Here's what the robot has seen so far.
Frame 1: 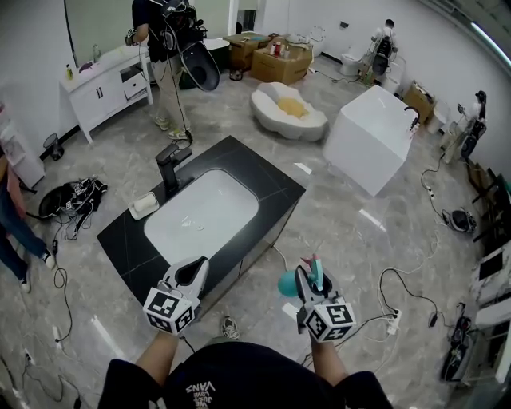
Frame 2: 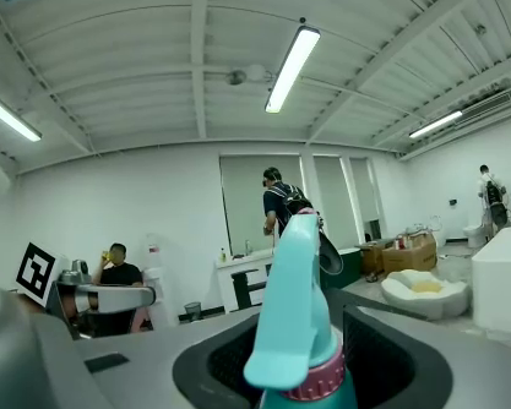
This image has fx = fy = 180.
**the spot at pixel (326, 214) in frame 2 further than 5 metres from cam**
No

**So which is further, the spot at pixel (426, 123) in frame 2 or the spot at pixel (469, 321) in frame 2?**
The spot at pixel (426, 123) in frame 2

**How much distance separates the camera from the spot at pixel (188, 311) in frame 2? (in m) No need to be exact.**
2.5 metres

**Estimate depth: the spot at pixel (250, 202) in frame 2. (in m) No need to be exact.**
3.3 metres

